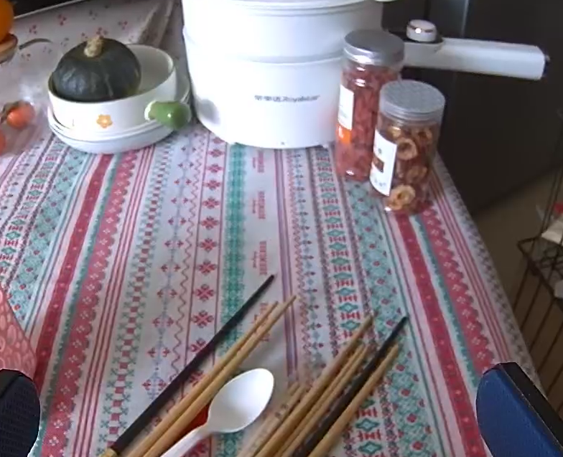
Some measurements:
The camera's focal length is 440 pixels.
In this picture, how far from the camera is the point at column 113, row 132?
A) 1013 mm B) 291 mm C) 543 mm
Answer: C) 543 mm
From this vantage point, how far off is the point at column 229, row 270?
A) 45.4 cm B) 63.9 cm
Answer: A) 45.4 cm
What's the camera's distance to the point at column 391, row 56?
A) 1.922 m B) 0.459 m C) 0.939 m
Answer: B) 0.459 m
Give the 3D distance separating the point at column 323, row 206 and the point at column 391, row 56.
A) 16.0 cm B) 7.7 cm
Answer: A) 16.0 cm
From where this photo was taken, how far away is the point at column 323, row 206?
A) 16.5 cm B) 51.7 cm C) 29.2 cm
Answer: B) 51.7 cm
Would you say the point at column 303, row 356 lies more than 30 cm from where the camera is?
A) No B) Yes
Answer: B) Yes
